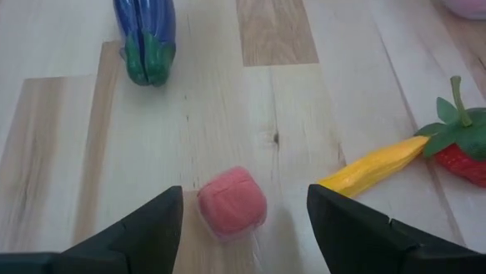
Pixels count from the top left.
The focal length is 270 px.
Which has less clearance from the photo's bottom edge, the purple eggplant or the strawberry at (463, 155)? Return JSON.
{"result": "the strawberry"}
To move the purple eggplant toward the middle of the image, do I slide it left or right? Return JSON.
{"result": "right"}
A person faces the camera. To push the purple eggplant toward the strawberry at (463, 155), which way should they slide it, their left or right? Return JSON.
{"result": "left"}
Would a gripper entering from the left border of the photo reach the strawberry at (463, 155) sooner than one entering from the right border? Return JSON.
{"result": "no"}
